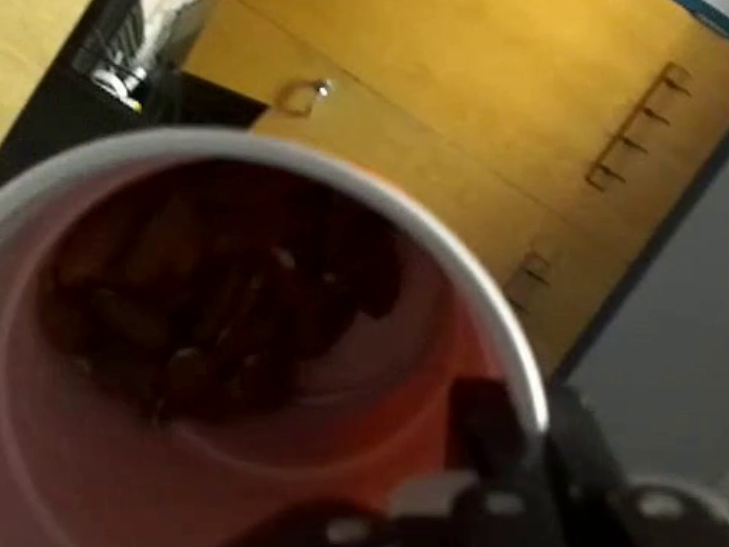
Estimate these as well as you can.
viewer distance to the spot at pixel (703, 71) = 2.79 metres
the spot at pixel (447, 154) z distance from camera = 2.74 metres
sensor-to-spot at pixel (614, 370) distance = 2.91 metres
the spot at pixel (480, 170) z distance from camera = 2.76 metres
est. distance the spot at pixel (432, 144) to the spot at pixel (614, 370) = 0.75 metres
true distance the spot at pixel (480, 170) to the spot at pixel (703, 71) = 0.58 metres
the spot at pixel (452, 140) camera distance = 2.74 metres
